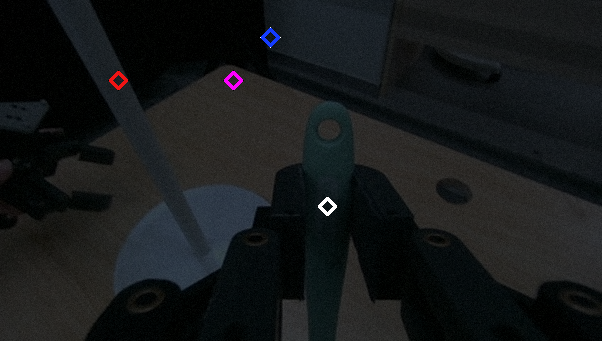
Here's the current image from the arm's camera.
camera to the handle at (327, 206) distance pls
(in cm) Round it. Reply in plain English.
Maybe 10 centimetres.
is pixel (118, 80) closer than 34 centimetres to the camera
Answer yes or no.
yes
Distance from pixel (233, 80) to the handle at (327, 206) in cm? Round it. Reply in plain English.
They're about 61 centimetres apart.
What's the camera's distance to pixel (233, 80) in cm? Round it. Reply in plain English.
It's roughly 66 centimetres from the lens.
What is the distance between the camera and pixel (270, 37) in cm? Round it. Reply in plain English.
It's 184 centimetres away.
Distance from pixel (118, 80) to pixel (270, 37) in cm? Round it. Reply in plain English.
I get 180 centimetres.
